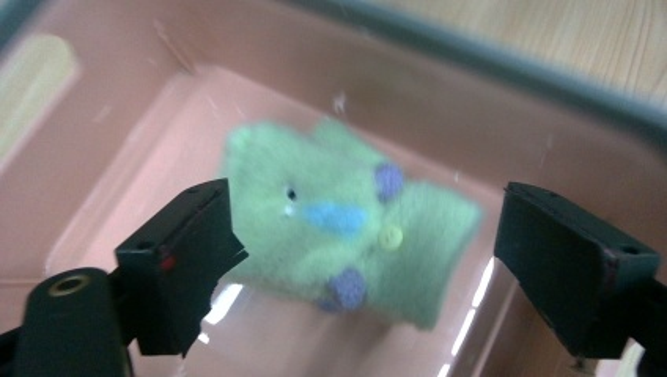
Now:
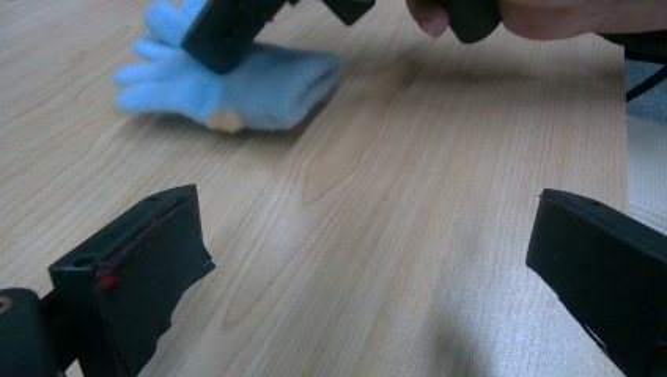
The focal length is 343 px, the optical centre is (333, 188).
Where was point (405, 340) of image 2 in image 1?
out of view
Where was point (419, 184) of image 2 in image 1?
out of view
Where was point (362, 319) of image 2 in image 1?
out of view
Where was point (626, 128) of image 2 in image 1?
out of view
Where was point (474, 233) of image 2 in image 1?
out of view
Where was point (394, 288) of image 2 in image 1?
out of view
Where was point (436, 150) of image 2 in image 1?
out of view
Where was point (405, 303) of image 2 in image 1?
out of view
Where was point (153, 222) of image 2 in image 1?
on the gripper
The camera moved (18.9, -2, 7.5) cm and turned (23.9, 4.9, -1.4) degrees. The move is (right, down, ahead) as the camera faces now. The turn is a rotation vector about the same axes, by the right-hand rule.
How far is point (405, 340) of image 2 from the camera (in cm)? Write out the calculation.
Same point in image 1: out of view, so can't triangulate
Depth by eye: about 11.8 cm
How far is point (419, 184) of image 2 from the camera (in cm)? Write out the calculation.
Same point in image 1: out of view, so can't triangulate
Depth by eye: about 16.0 cm
